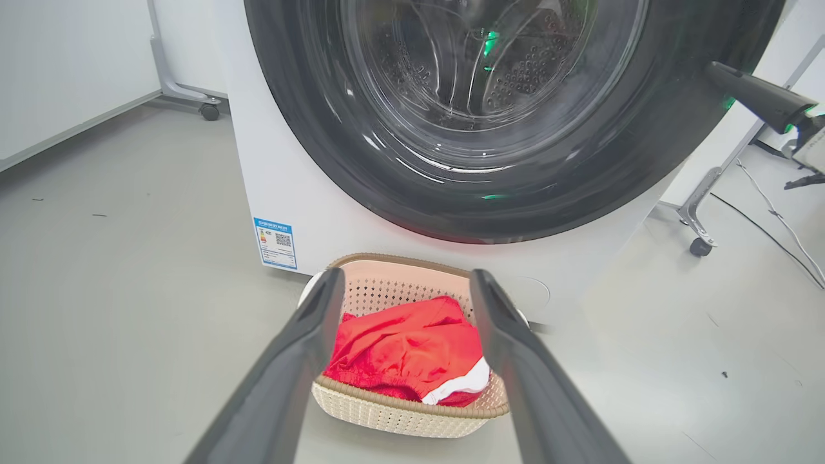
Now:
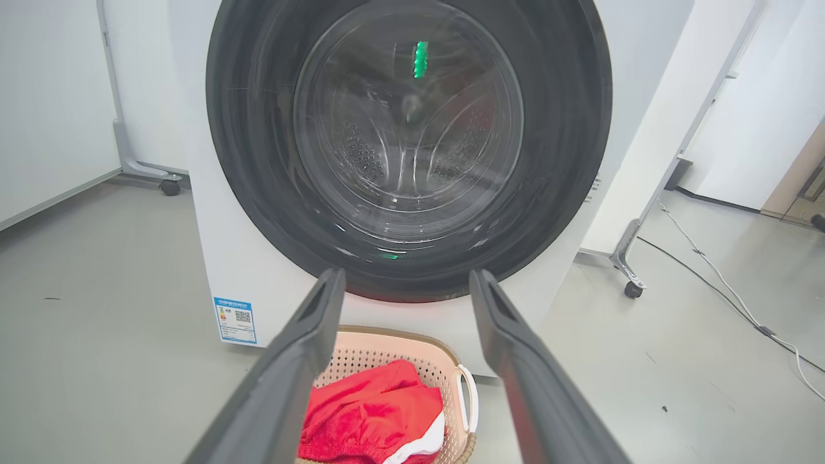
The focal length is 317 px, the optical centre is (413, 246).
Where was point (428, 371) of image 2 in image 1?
[472, 311]
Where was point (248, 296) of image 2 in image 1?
[289, 219]
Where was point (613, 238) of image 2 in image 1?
[688, 188]
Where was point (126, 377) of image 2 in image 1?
[170, 294]
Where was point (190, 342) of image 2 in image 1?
[232, 264]
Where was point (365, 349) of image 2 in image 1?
[408, 282]
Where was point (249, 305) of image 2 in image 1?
[289, 228]
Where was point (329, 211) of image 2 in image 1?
[378, 123]
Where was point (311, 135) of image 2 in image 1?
[360, 23]
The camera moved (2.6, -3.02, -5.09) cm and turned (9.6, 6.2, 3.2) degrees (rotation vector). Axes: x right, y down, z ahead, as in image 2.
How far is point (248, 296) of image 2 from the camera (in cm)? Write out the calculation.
Match in image 1: (289, 219)
Lens distortion: small
Without the rotation = (289, 219) rotated by (-9.6, -6.2, -3.2) degrees = (247, 281)
Parallax in y = 281 - 296 = -15 px
Pixels from centre = 281 - 246 = 35 px
Depth = (focal length × move down - pixels from centre × move ahead) / parallax = (317 × (-3.02) - 35 × (-5.09)) / (-15) = (-957.34 - (-178.15)) / (-15) = -779.19 / (-15) = 51.9 cm
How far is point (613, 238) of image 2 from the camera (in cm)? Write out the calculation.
Match in image 1: (688, 188)
Lens distortion: too large to triangulate
Depth by eye ≈ 109.4 cm
